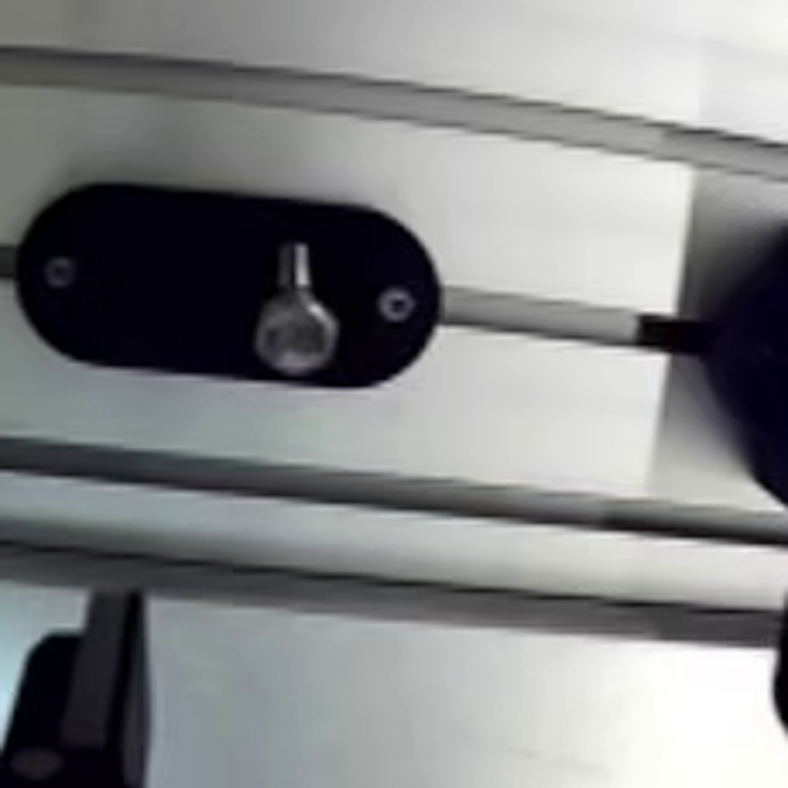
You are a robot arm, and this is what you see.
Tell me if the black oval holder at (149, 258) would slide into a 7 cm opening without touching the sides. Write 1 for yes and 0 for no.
1
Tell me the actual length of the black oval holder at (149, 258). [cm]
10.3 cm
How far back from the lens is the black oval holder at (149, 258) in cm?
31.4 cm
